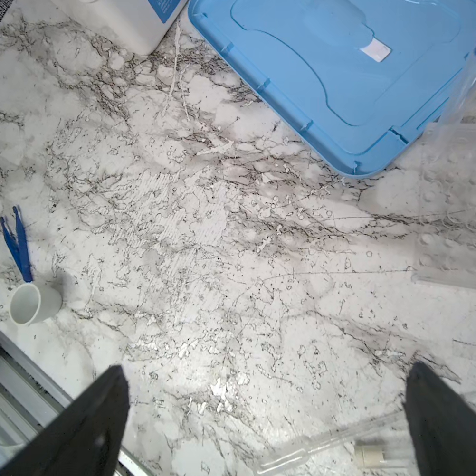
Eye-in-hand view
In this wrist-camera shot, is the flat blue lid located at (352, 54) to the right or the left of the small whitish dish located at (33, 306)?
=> right
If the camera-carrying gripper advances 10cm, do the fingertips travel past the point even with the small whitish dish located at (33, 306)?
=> no
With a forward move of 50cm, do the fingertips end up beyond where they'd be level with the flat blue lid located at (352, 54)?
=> yes
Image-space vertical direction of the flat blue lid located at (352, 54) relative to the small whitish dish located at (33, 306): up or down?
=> up
